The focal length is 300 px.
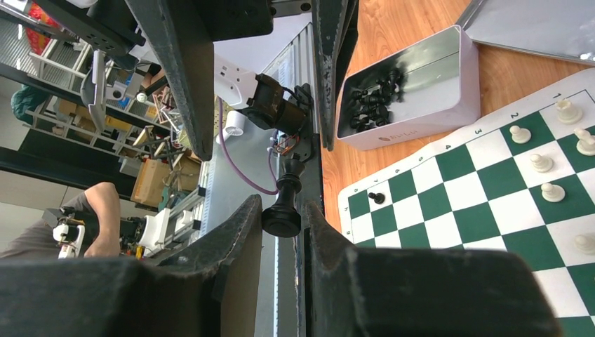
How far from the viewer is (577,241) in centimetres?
24.8

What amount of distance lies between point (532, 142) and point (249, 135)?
66.0 cm

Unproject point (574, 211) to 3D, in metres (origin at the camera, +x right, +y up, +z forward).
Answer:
(0.242, -0.039, 0.258)

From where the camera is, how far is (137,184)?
3.71 meters

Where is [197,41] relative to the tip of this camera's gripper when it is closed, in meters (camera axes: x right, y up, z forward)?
(-0.043, 0.082, 0.003)

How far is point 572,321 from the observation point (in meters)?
0.24

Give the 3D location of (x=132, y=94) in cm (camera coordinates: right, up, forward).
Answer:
(-50.6, 22.7, 93.7)

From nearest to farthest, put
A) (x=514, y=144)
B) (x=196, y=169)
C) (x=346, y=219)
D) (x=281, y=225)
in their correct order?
(x=281, y=225)
(x=514, y=144)
(x=346, y=219)
(x=196, y=169)

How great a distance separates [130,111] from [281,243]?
4349 millimetres

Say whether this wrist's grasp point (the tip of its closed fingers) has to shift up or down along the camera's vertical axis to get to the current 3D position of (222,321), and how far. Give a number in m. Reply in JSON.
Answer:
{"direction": "down", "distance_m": 0.018}

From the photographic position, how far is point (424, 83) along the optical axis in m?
0.43

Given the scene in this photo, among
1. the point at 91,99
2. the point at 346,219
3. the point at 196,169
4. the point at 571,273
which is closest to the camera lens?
the point at 571,273

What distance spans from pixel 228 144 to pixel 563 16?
31.82 inches

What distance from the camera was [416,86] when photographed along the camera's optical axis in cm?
43.9

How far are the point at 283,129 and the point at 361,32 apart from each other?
245mm

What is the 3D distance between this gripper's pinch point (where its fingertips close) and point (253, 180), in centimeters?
59.4

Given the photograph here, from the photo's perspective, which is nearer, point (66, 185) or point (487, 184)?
point (487, 184)

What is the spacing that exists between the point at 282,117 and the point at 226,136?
1.274 ft

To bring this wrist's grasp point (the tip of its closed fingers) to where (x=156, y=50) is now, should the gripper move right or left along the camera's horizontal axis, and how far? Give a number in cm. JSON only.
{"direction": "left", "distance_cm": 5.4}

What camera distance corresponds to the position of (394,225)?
1.284ft

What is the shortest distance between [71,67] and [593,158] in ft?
15.03

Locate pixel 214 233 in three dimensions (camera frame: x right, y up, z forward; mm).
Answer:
(-26, -21, 97)

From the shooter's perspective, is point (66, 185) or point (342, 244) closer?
point (342, 244)

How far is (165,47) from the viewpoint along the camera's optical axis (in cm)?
12.7

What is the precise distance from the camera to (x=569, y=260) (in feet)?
0.82

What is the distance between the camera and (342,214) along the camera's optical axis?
18.52 inches

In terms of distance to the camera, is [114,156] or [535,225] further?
[114,156]
